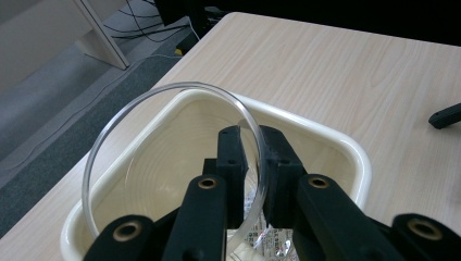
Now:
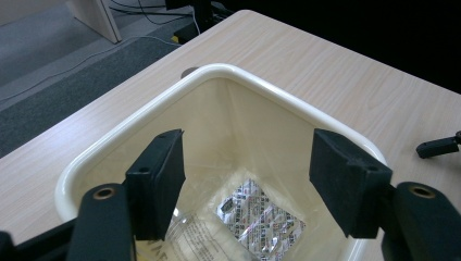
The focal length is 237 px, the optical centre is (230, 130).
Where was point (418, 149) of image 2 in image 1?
[430, 120]
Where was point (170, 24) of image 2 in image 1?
[171, 39]
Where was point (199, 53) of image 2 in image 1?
[193, 68]
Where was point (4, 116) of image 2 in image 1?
[44, 158]
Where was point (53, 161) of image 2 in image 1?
[79, 199]
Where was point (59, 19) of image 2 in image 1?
[72, 58]
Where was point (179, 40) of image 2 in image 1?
[183, 52]
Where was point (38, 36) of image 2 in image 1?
[58, 79]
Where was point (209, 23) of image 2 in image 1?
[206, 29]
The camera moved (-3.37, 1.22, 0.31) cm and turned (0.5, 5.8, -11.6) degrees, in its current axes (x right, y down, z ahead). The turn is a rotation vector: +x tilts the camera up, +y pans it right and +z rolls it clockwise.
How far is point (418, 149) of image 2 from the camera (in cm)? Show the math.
Match in image 1: (430, 120)
Lens distortion: small
With the camera's turn undone = (430, 120) rotated by (-0.5, -5.8, 11.6) degrees = (390, 158)
Parallax in x = 390 − 418 = -28 px
Pixels from centre = 390 − 230 = 160 px
Depth = (focal length × move right − pixels from centre × move ahead) / parallax = (237 × (-3.37) − 160 × 0.31) / (-28) = (-798.69 − 49.6) / (-28) = -848.29 / (-28) = 30.3 cm
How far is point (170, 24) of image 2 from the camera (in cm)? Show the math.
Match in image 1: (171, 39)
Lens distortion: small
With the camera's turn undone = (171, 39) rotated by (-0.5, -5.8, 11.6) degrees = (165, 26)
Parallax in x = 165 − 170 = -5 px, too small to triangulate
Estimated depth ≈ 169.6 cm
